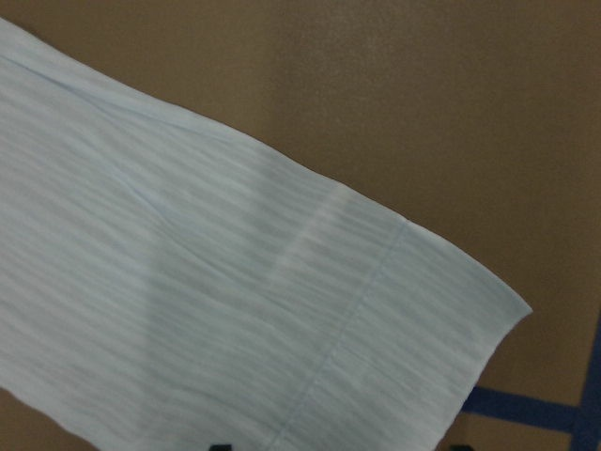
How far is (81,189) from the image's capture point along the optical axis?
0.508 ft

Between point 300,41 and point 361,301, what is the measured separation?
0.310ft

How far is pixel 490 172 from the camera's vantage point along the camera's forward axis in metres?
0.15

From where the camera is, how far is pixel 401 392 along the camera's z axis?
0.15 m

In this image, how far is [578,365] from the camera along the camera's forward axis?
15.3 centimetres

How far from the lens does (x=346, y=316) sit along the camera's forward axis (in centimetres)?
15.4

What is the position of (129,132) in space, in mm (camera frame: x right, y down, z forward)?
(-62, -33, 155)

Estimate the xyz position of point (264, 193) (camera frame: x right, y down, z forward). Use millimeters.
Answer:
(-13, -11, 154)

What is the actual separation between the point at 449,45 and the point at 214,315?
0.416 feet

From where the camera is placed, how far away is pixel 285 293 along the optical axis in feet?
0.51

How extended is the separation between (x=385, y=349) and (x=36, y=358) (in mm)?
124

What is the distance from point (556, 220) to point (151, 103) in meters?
0.15

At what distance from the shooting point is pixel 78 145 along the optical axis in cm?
15.5

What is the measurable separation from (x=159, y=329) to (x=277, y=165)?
7.1cm

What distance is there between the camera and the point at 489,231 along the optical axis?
0.15m

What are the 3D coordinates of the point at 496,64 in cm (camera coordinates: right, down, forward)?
(6.9, -5.7, 15.4)

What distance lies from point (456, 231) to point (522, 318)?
3.9 centimetres

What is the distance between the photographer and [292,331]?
0.505ft
